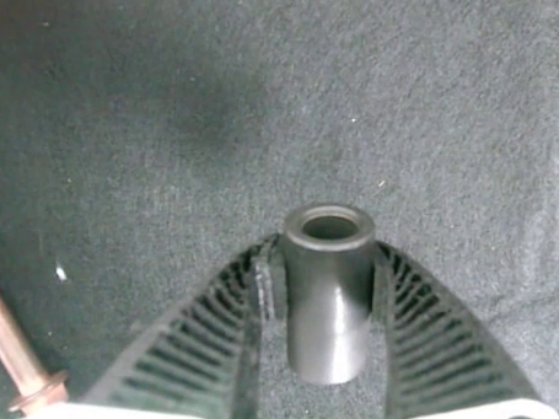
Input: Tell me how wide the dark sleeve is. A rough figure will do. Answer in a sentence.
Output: The real-world width of the dark sleeve is close to 2 centimetres.
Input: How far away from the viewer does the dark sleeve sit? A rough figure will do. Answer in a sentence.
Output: From the lens, the dark sleeve is about 12 centimetres away.
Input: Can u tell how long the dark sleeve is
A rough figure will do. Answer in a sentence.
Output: Measured along its longest side, the dark sleeve is about 4 centimetres.
